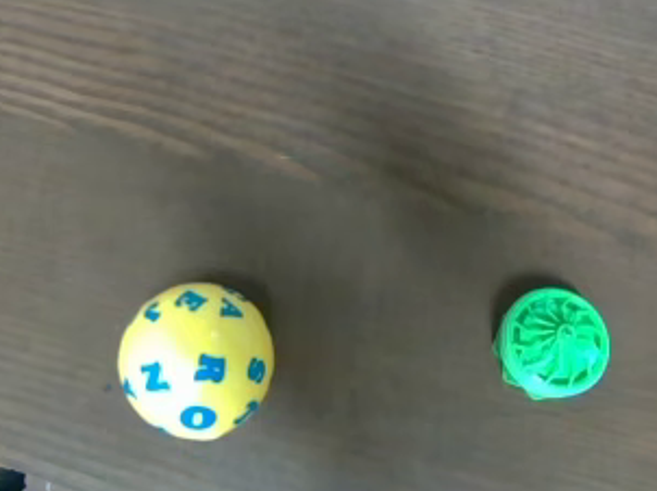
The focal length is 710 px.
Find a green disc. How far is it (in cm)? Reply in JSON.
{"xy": [551, 337], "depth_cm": 32.7}
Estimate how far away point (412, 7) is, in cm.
42.1
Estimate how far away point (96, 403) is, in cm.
33.0
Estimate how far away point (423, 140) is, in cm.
39.1
